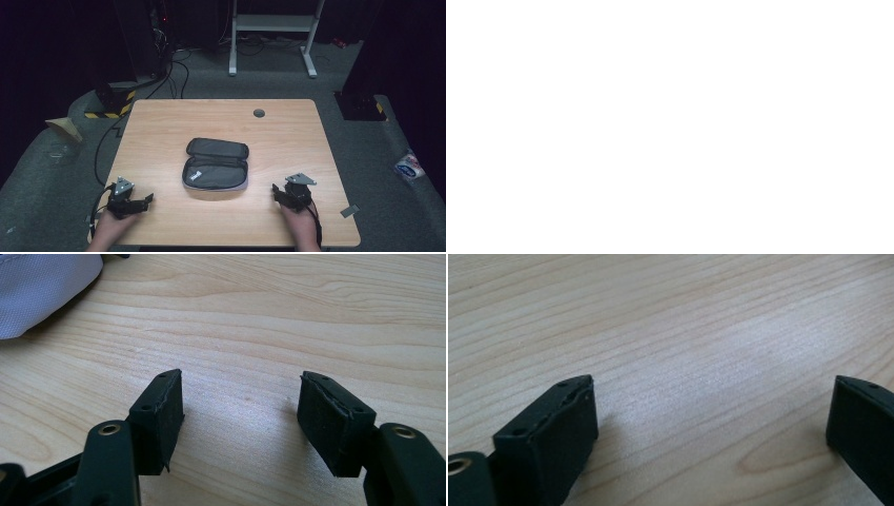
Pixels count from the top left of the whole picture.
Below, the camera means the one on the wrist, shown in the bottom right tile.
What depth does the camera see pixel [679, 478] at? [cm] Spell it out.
Ten centimetres
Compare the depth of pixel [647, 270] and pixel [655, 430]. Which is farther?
Pixel [647, 270]
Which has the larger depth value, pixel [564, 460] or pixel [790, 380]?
Pixel [790, 380]
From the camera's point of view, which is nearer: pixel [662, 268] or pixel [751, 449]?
Pixel [751, 449]
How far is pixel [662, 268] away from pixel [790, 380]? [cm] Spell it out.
Eight centimetres
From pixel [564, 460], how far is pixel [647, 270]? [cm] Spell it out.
Ten centimetres
